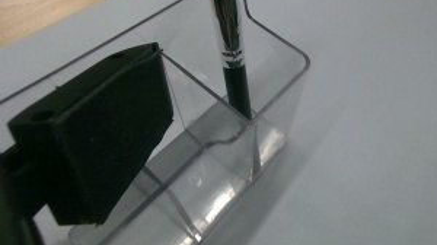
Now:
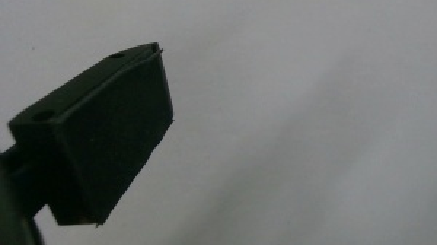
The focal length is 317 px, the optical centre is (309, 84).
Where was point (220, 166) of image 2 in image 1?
out of view
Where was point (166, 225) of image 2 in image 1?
out of view
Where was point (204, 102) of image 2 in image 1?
out of view
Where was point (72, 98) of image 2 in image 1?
on the gripper
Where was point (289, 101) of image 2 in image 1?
out of view
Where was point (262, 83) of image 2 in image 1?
out of view
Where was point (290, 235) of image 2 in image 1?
out of view
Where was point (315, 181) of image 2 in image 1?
out of view
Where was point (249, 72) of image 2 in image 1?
out of view
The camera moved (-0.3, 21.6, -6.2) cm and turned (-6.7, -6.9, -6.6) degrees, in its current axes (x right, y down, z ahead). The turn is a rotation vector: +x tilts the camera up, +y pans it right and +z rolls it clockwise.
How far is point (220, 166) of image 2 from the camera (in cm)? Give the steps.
In image 1: out of view, so can't triangulate
Depth ≈ 15.2 cm
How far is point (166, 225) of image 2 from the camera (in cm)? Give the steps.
In image 1: out of view, so can't triangulate
Depth ≈ 13.8 cm
